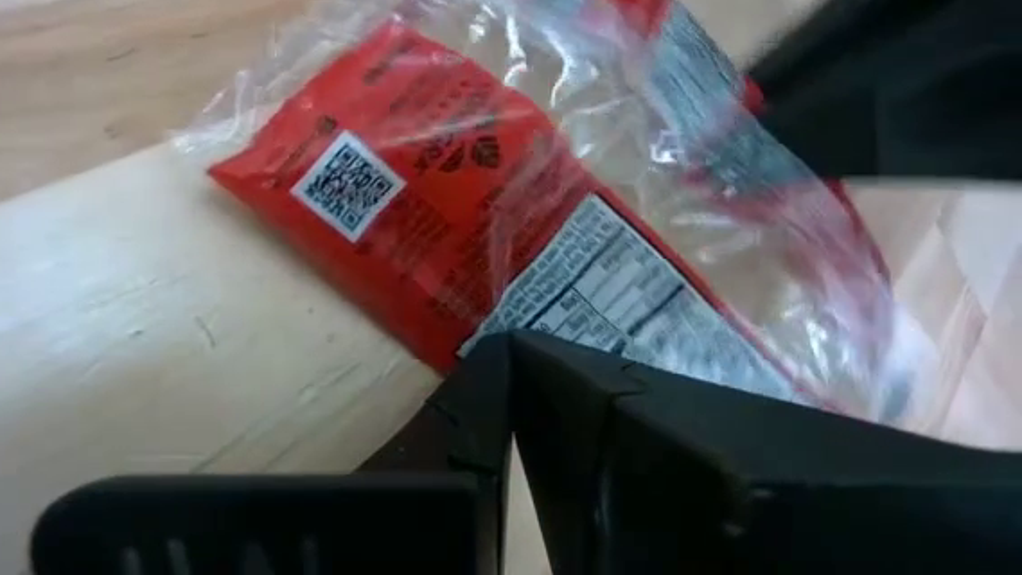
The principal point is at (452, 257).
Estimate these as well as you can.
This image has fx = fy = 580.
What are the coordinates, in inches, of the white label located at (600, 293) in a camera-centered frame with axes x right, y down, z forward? (1.2, 0.3, 4.6)
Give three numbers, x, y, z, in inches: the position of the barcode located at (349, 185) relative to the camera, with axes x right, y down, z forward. (-0.7, -0.5, 4.1)
